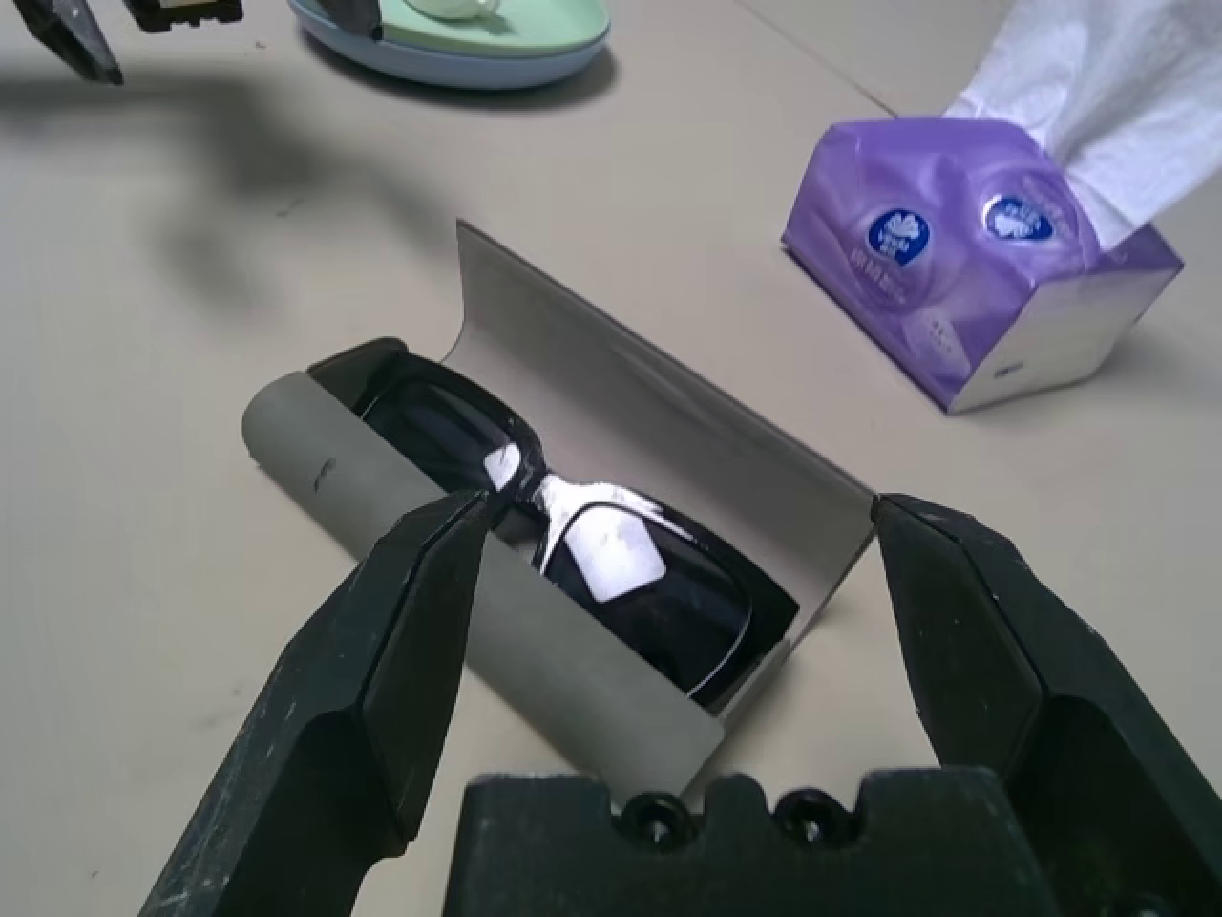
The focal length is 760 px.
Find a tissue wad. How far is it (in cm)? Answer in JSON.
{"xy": [940, 228], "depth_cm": 27.7}
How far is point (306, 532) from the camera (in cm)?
20.4
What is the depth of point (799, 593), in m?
0.217
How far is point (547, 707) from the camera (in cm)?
17.4
